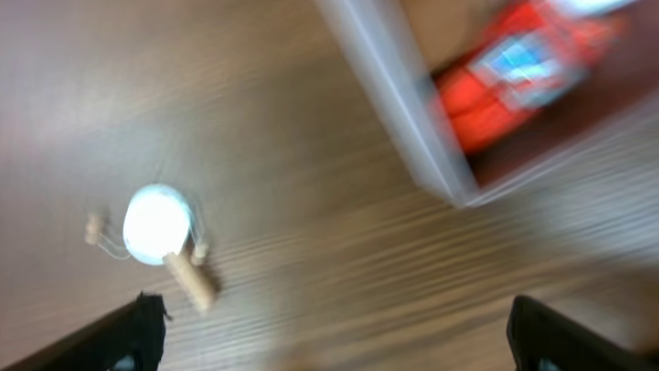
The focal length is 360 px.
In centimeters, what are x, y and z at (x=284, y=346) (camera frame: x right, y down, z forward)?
(-3.9, 14.1, 31.3)

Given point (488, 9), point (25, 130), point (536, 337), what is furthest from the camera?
point (25, 130)

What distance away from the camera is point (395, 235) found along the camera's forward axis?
0.29 m

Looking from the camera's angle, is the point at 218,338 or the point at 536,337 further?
the point at 218,338

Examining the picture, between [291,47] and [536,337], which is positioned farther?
[291,47]

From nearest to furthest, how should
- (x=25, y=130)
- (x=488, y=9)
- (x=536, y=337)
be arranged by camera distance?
(x=536, y=337) → (x=488, y=9) → (x=25, y=130)

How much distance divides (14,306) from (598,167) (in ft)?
1.63

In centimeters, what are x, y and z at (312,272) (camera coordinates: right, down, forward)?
(-1.4, 7.3, 29.9)

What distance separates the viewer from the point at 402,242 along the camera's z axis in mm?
295

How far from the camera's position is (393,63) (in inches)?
9.78

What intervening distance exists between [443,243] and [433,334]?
0.08m

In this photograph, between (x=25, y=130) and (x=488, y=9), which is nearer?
(x=488, y=9)

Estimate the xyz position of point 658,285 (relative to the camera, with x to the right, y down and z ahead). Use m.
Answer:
(0.291, 0.089, 0.305)

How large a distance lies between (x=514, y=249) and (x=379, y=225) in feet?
0.39

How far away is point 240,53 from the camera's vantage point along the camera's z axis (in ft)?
0.87

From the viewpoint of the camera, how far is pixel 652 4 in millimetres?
233

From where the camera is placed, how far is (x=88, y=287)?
0.985 ft

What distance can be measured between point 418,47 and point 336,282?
0.20m

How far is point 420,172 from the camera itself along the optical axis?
28.4cm

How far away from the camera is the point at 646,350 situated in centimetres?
31.8

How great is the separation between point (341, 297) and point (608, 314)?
24.1 cm

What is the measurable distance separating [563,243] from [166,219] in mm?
329

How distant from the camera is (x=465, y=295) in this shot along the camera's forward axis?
0.30 m
